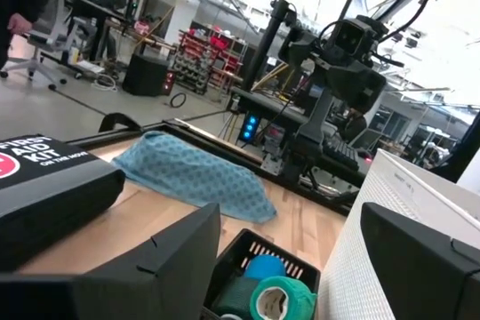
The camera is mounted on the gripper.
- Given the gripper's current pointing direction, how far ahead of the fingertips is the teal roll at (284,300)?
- 4.3 inches
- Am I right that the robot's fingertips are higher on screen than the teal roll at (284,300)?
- Yes
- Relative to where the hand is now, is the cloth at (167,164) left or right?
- Left
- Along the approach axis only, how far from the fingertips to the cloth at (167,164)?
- 13.8 inches
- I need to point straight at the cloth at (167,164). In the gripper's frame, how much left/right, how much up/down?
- 7.0 inches to the left, then 4.4 inches down
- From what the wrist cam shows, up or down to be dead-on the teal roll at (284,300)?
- Down
